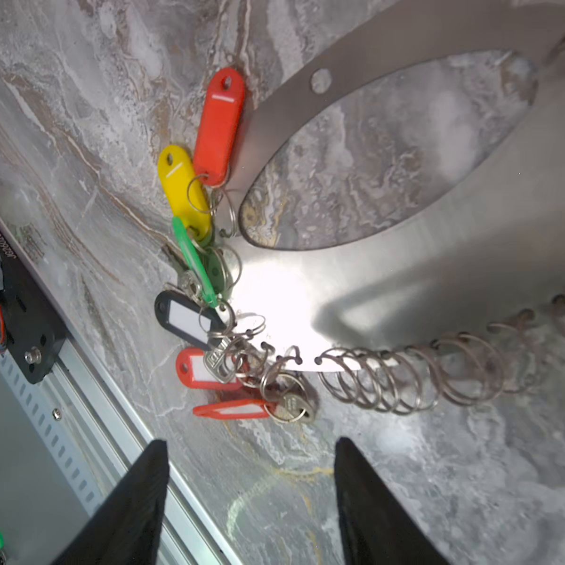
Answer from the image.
If I add a logo on one half, which half makes it overlap the orange-red tag at (x=193, y=373), left or right?

left

With y measured downward from the top of the image, whose center has the lower y number, the orange-red tag at (x=193, y=373) or the red tag at (x=224, y=100)?

the red tag

Would turning the camera right swing it away from or toward the orange-red tag at (x=193, y=373)?

away from

